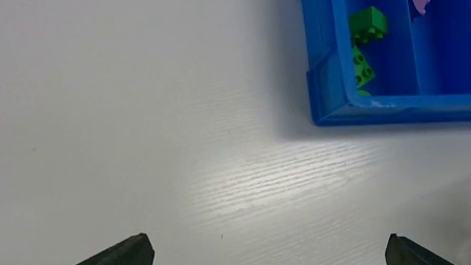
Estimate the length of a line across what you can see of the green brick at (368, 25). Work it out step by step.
Real size ≈ 3.0 cm
Edges: (362, 9), (373, 39)
Size in pixels = √((373 - 362)² + (39 - 9)²) = 32 px
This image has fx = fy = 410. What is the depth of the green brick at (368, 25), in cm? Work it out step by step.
Depth = focal length · real size / size in pixels = 410 · 3.0 / 32 = 38.4 cm
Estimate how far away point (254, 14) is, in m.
0.397
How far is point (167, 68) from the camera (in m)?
0.364
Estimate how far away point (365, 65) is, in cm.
41.8
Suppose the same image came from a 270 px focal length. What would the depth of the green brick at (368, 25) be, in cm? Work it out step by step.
Depth = focal length · real size / size in pixels = 270 · 3.0 / 32 = 25.3 cm
